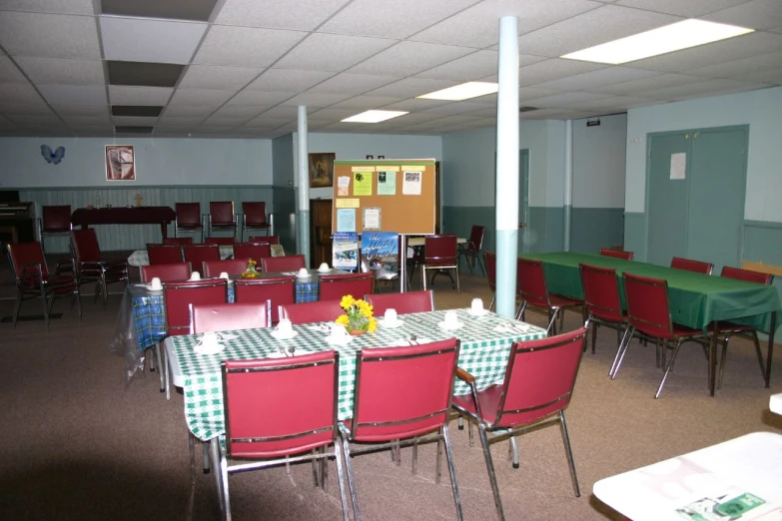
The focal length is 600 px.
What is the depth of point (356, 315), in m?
3.334
